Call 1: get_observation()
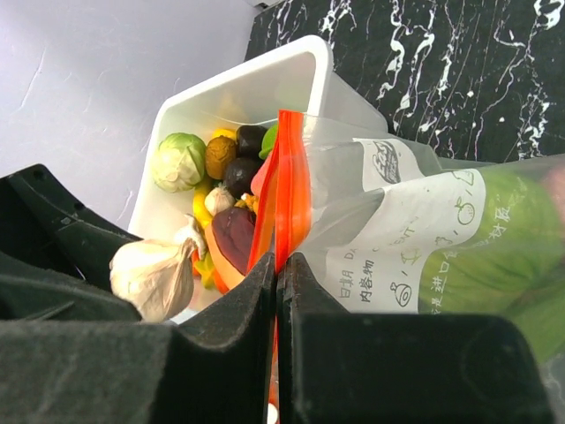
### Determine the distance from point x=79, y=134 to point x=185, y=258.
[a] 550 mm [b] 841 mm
a

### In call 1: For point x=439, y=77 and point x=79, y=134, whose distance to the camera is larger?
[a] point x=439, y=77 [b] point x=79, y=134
b

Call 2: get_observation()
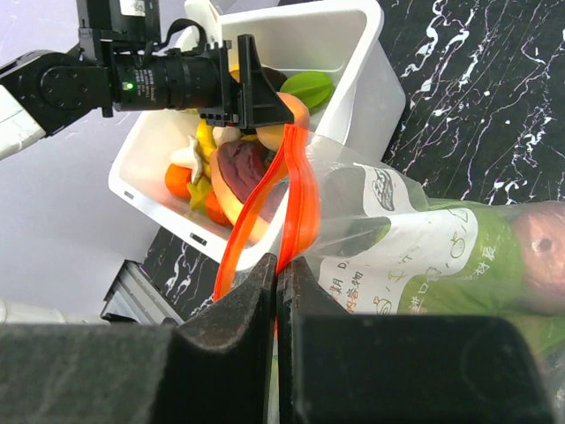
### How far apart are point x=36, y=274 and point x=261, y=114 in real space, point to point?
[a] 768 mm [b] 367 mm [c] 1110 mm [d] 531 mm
d

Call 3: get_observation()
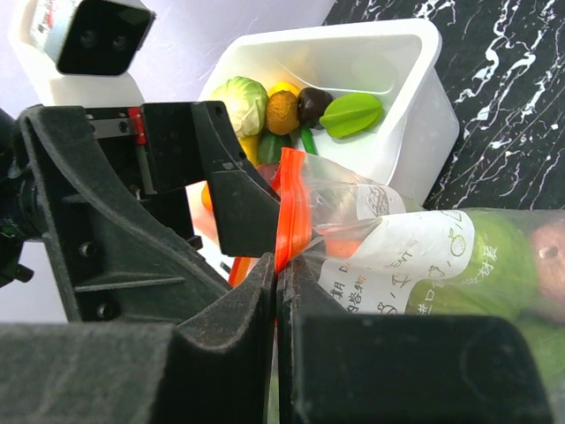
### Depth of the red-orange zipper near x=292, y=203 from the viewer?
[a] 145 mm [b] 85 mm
a

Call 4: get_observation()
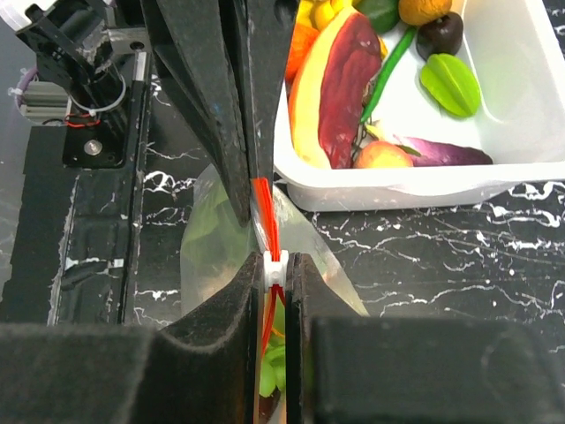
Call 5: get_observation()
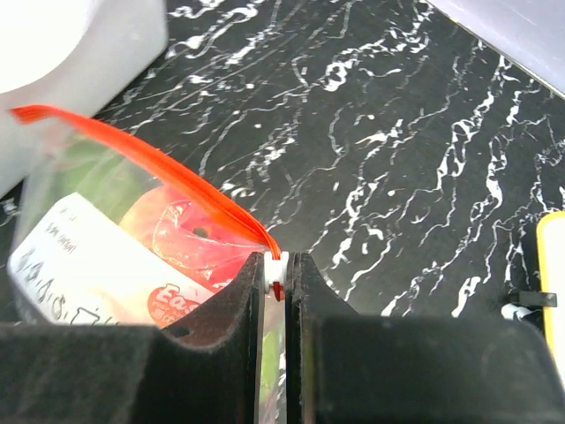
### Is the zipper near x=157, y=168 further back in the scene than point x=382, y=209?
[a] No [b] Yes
a

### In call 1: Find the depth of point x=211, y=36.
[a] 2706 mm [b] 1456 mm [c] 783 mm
c

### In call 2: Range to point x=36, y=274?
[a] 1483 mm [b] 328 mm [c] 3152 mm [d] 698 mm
d

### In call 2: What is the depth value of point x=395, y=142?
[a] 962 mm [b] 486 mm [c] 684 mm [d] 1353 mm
b

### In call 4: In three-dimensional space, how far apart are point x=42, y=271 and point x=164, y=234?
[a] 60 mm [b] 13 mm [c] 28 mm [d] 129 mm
d

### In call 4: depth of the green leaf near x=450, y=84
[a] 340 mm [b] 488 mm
b

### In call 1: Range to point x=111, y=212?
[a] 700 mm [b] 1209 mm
a

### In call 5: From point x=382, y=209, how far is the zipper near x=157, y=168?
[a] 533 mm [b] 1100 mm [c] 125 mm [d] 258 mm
d

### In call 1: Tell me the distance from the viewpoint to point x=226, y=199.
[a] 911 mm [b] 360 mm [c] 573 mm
c

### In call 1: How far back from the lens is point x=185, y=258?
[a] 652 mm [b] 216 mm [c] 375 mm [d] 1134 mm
b

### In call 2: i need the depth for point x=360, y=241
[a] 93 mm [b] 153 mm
b

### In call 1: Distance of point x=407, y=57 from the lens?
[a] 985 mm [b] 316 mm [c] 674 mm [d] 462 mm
d

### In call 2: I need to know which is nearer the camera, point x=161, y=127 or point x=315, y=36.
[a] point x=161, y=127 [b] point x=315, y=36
b

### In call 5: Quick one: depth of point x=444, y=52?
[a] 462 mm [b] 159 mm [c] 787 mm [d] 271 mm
a

